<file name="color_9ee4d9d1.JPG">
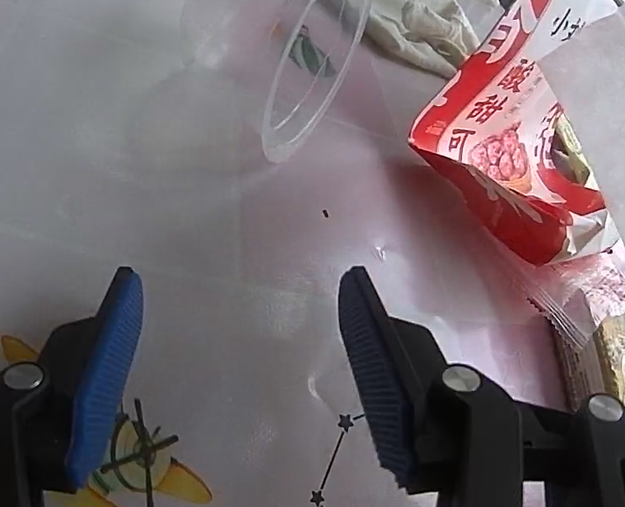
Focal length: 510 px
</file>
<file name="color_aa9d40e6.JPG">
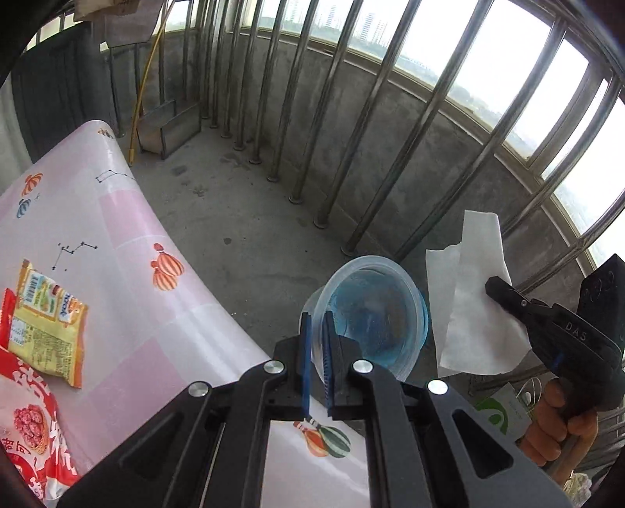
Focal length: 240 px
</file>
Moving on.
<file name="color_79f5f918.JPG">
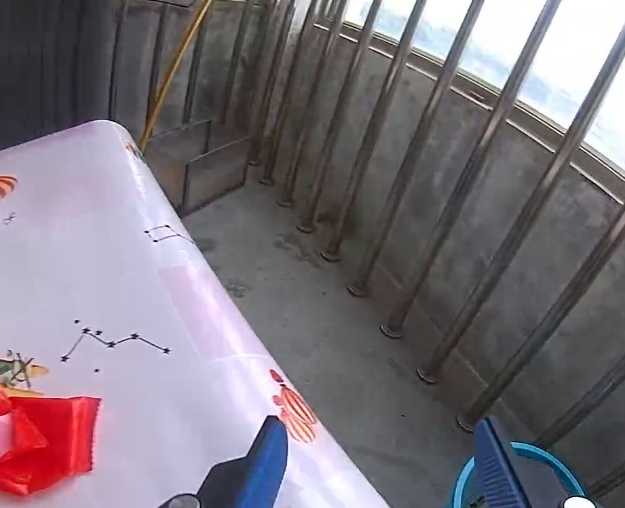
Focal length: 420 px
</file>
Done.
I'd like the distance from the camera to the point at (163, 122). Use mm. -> Looks like 1441mm.
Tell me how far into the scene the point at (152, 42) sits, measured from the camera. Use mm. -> It's about 1235mm away.
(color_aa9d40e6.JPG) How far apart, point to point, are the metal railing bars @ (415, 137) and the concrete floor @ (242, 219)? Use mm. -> ~613mm
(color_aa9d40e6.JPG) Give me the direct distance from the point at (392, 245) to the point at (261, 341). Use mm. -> It comes to 540mm.
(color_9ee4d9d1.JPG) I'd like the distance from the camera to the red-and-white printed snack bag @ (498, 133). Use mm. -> Maybe 276mm.
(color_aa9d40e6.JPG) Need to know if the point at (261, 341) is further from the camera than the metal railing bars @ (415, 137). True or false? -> true
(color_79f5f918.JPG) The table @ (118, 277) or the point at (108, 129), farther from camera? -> the point at (108, 129)
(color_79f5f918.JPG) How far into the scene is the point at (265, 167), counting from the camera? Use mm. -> About 1426mm.
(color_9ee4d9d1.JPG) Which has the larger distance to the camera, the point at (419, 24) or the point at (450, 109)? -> The point at (419, 24) is deeper.
